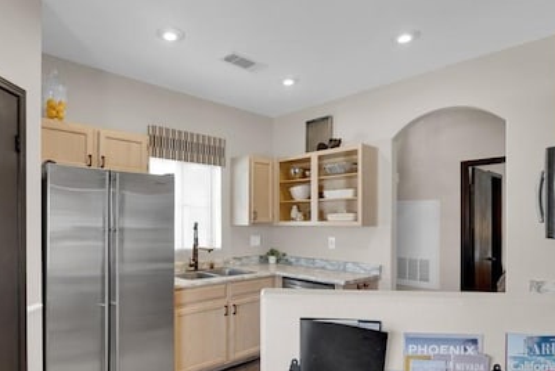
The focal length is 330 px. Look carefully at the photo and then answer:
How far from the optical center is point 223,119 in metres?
4.03

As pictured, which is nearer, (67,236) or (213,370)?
(67,236)

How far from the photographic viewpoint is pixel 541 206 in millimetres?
2467

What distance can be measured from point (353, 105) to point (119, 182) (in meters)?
2.62

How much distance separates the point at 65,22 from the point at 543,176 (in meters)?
3.33

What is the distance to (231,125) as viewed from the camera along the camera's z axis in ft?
13.5

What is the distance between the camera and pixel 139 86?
10.7 ft

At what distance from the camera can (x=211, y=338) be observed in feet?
9.45

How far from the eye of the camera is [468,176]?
4.20 metres

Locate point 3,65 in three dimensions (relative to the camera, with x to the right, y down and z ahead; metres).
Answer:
(-1.44, -0.62, 1.66)

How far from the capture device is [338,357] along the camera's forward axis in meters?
0.99

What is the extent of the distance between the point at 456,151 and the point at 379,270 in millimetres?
1840

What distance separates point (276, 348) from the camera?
102cm

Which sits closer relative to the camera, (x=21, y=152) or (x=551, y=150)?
(x=21, y=152)

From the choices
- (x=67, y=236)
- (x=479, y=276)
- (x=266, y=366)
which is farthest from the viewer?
(x=479, y=276)

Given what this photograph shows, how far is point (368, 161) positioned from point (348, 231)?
0.80 m

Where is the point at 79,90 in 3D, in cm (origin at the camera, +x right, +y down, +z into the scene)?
(-172, -81, 280)

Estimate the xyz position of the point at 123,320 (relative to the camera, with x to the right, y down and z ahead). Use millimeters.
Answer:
(-1112, 973, 2185)

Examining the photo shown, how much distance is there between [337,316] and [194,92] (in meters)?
3.14

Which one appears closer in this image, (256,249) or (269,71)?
(269,71)

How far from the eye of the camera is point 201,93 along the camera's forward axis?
12.0 ft

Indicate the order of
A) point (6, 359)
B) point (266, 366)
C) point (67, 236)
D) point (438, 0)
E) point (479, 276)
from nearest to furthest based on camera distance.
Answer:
1. point (266, 366)
2. point (6, 359)
3. point (67, 236)
4. point (438, 0)
5. point (479, 276)

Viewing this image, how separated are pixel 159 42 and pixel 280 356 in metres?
2.42
